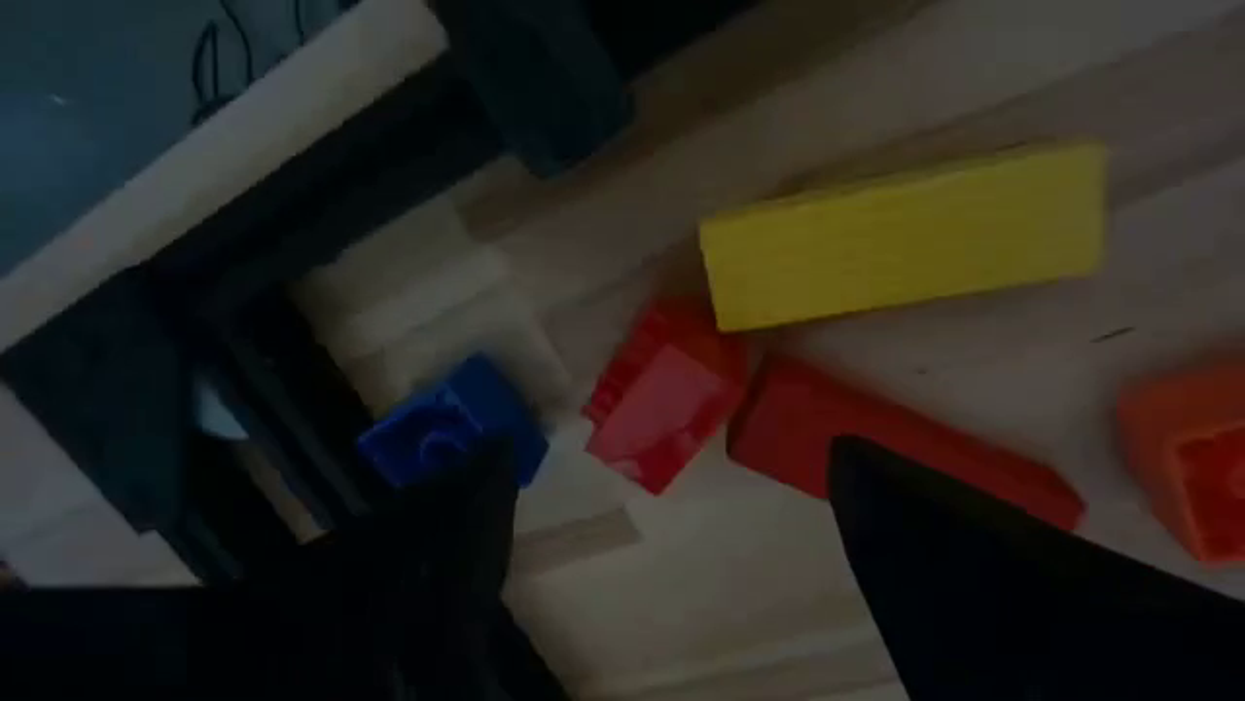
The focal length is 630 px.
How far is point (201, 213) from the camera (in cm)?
16.3
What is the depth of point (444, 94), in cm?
11.8
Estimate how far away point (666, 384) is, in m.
0.13
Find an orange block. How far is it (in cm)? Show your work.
Pixel: (1189, 433)
Edge pixels: (1180, 370), (1180, 542)
Apparent size = 542 − 370 = 172 px
Physical size ≈ 3.5 cm
Depth = focal length × physical size / apparent size = 630 × 3.5 / 172 = 12.8 cm
